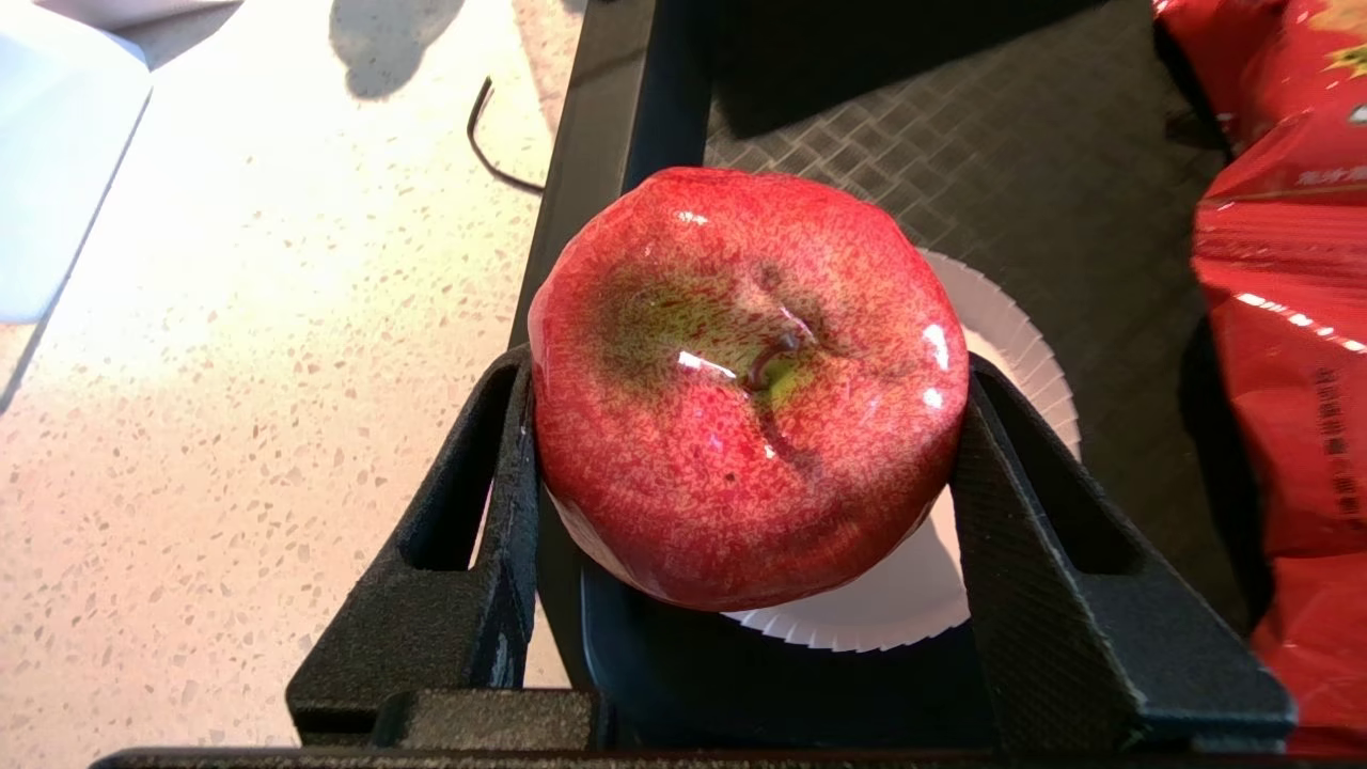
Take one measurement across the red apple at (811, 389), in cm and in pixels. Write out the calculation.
Actual span: about 6.7 cm
Edges: (534, 389), (965, 389)
Span in the image = 965 - 534 = 431 px
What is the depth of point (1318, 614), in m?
0.11
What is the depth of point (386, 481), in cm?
20.7
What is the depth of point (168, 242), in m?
0.26
